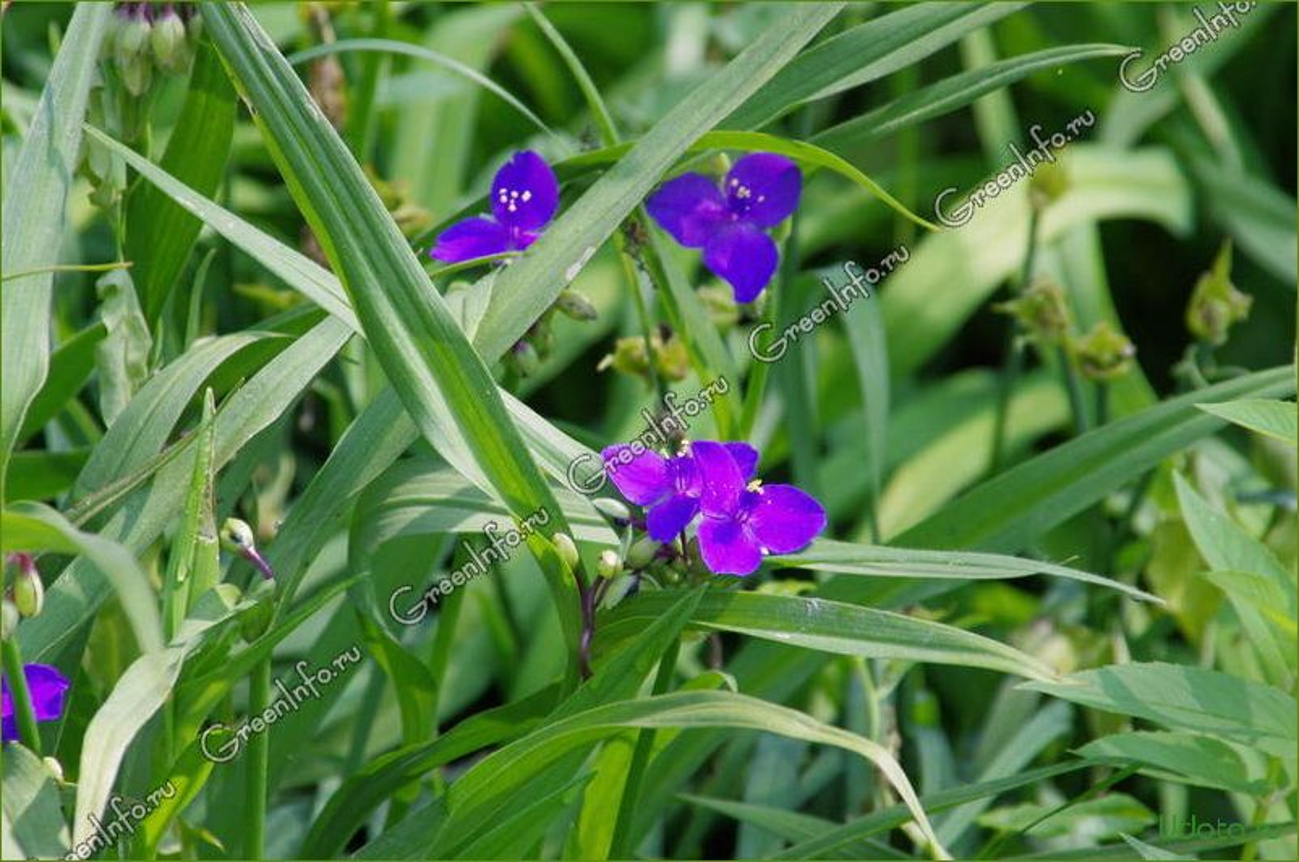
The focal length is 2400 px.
Query: what length is the purple flower pair at (716,503)
Report lengths in centimeters. Number only.
Result: 5.1
Query: distance camera the green leaf at (826,629)
Report lengths in centimeters. Number only.
Result: 54.3
Query: How long do you think the purple flower at (666,483) is (centimeters)? Number only.
Result: 3.1
